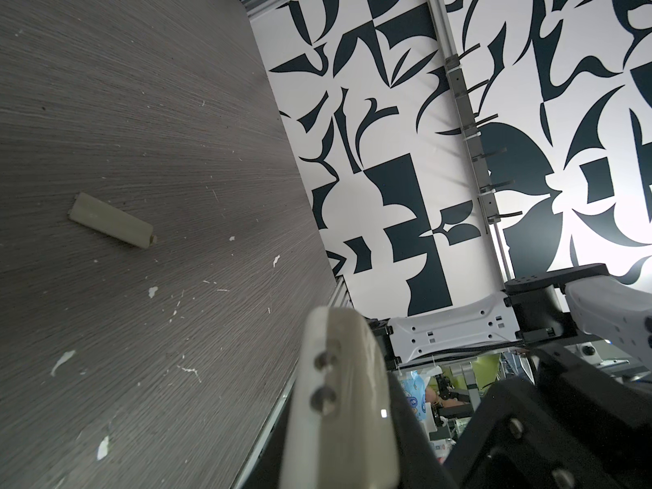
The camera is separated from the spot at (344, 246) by 80.8cm.
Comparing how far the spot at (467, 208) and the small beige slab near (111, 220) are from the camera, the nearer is the small beige slab near (111, 220).
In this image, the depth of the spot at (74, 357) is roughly 19.5cm.
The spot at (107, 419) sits 20.3cm from the camera.
